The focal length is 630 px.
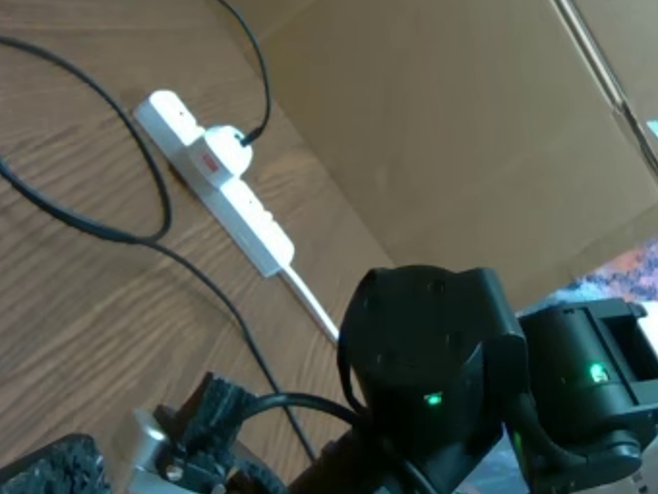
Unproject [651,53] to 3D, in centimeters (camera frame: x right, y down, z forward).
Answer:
(47.2, -28.5, 86.3)

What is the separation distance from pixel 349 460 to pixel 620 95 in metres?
0.81

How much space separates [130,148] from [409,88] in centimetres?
49.7

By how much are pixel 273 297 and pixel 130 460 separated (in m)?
0.40

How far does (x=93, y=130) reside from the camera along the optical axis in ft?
1.80

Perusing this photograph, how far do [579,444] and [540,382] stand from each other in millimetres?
33

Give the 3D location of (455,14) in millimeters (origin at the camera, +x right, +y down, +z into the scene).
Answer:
(186, -339, 900)

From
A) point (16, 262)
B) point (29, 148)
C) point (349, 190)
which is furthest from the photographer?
point (349, 190)

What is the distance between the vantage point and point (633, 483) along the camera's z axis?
44.9cm

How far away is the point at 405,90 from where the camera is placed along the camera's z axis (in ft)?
3.12

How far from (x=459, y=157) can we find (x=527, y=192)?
0.12 metres

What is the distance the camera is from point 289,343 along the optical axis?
0.62m

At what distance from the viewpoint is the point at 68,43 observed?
1.927 feet

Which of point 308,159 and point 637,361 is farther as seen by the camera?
point 308,159

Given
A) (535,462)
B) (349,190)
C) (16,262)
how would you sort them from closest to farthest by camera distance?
(535,462), (16,262), (349,190)

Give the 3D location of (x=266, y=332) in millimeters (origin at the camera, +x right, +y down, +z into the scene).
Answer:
(-56, 79, 596)

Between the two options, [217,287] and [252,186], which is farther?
[252,186]

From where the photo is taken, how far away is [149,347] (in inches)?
18.01

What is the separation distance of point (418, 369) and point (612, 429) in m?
0.11

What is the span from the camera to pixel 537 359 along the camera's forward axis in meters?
0.30

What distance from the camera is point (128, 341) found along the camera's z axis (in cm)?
44.4

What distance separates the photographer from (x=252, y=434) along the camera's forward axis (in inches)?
19.49

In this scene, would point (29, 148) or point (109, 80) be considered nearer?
point (29, 148)
